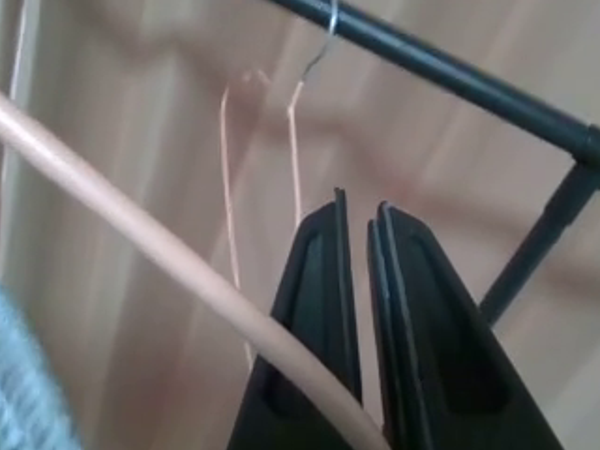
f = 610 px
Question: Looking at this photo, is pixel 190,321 or pixel 387,10 farther from where the picture was taken?
Answer: pixel 190,321

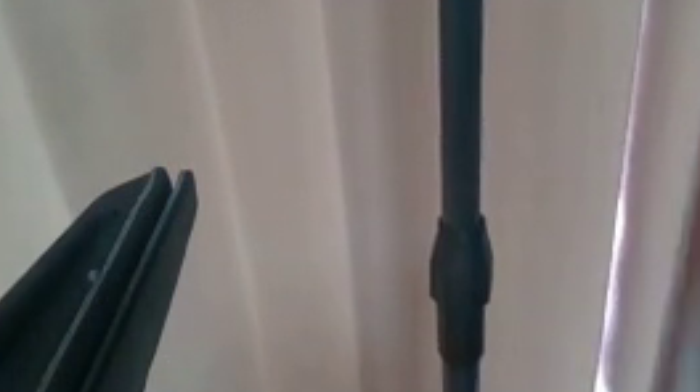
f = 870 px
Question: Looking at this photo, is pixel 338,388 or pixel 14,154 farther from where the picture was taken?
Answer: pixel 338,388

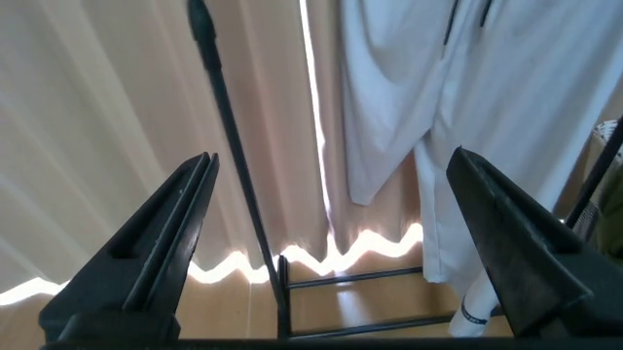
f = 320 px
Question: Looking at this photo, is pixel 613,48 or pixel 321,317 farther from where the picture was taken?
Answer: pixel 321,317

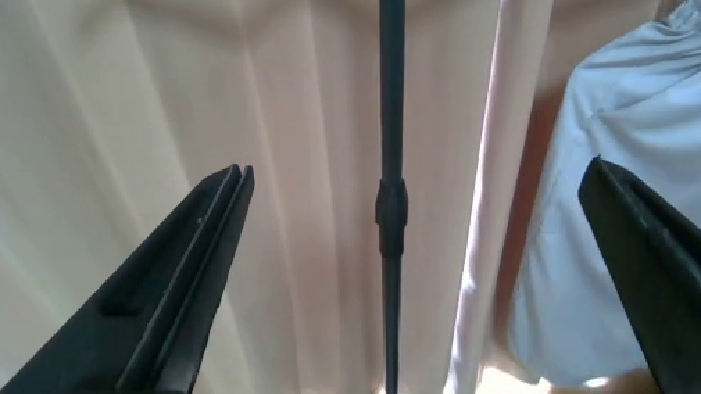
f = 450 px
Question: Looking at this photo, is pixel 655,60 or pixel 258,224 farther from where the picture was taken?
Answer: pixel 258,224

